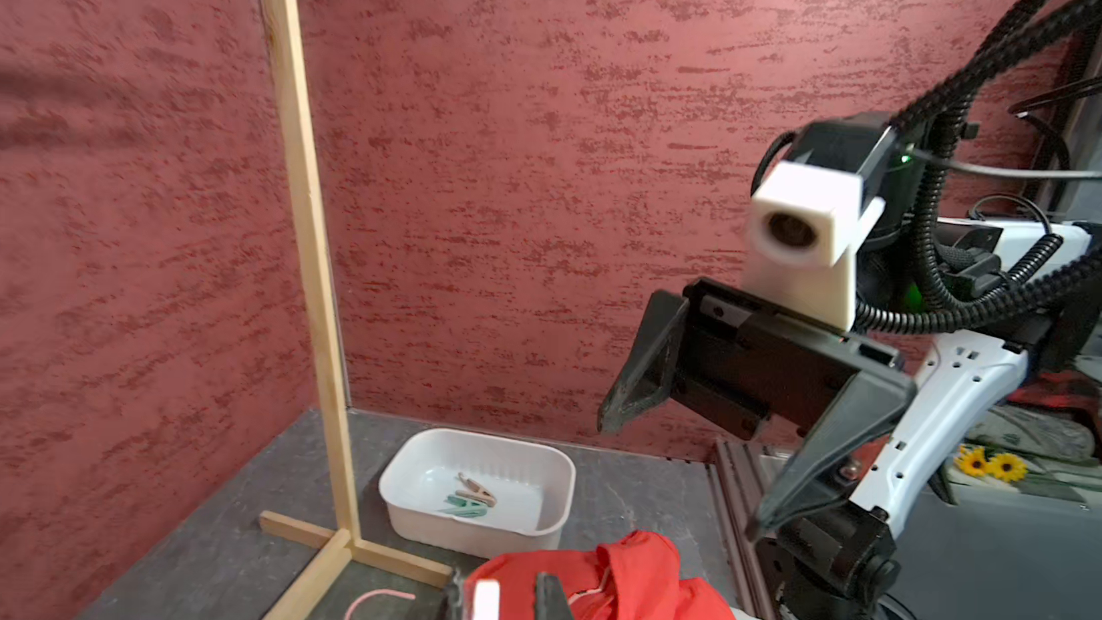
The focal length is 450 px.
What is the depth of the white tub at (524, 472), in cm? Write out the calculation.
True size ≈ 16.8 cm
Opposite edges: (464, 552), (486, 434)
Size in the image = √((486 − 464)² + (552 − 434)²) = 120 px
Distance = focal length × true size / size in the image = 450 × 16.8 / 120 = 63.0 cm
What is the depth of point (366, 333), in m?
0.883
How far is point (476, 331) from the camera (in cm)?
82.2
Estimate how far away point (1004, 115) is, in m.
0.538
